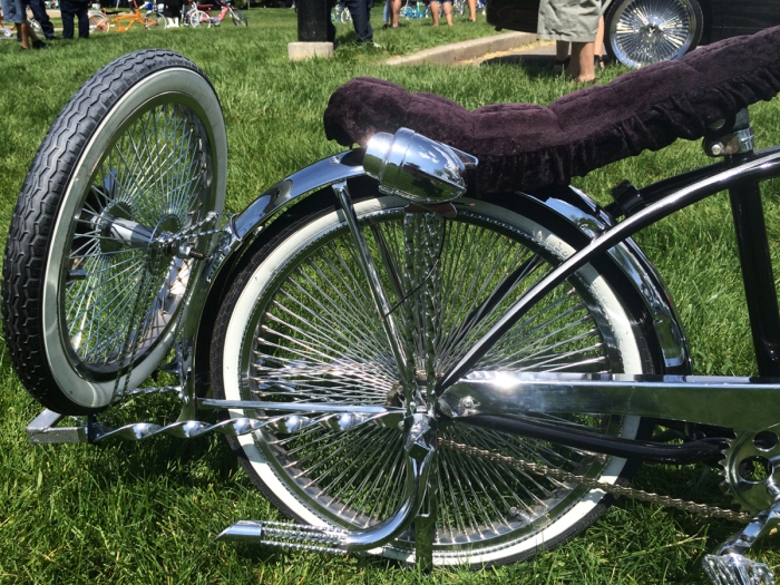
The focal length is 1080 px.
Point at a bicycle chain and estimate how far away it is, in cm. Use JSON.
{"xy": [601, 484], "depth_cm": 119.4}
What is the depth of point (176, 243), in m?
1.234
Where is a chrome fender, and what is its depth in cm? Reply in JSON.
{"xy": [353, 168], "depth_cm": 114.7}
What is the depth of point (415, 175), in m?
1.009
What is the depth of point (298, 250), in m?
1.183
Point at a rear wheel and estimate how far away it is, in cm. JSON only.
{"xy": [352, 364], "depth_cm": 129.0}
